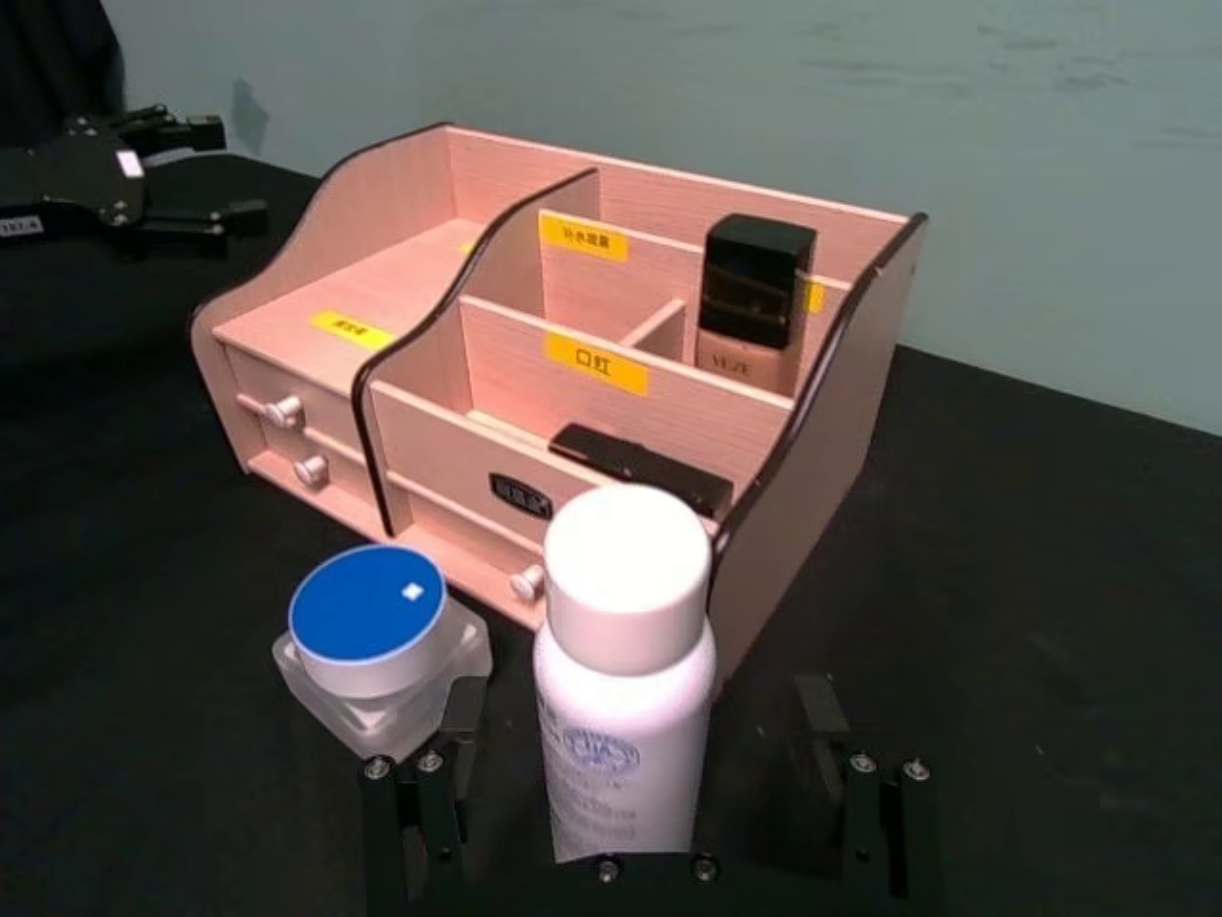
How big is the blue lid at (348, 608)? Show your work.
True size ≈ 5.2 cm
Opposite edges: (291, 626), (442, 579)
Size in the image = √((442 - 291)² + (626 - 579)²) = 158 px
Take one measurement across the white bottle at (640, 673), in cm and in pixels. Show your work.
True size ≈ 4.0 cm
Opposite edges: (535, 673), (715, 673)
Size in the image = 715 - 535 = 180 px
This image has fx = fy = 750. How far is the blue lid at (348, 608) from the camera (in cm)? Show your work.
Distance = focal length · true size / size in the image = 750 · 5.2 / 158 = 24.7 cm
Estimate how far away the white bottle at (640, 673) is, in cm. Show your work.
Distance = focal length · true size / size in the image = 750 · 4.0 / 180 = 16.7 cm
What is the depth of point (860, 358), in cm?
29.7
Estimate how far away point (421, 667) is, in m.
0.251
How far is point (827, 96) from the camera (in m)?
0.459
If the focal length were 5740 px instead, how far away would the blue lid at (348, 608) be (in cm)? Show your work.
Distance = focal length · true size / size in the image = 5740 · 5.2 / 158 = 188.9 cm
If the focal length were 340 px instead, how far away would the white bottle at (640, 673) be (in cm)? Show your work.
Distance = focal length · true size / size in the image = 340 · 4.0 / 180 = 7.6 cm
